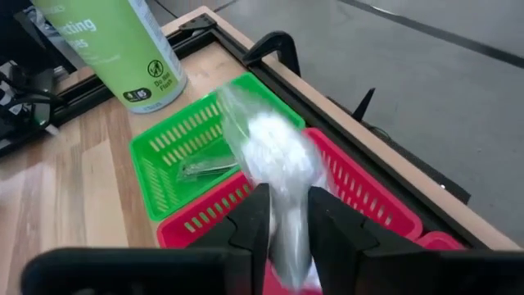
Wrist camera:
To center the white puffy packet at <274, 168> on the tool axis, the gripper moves 0.5 centimeters to the left and 0.9 centimeters up.
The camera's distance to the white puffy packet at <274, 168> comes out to 11.0 centimeters.
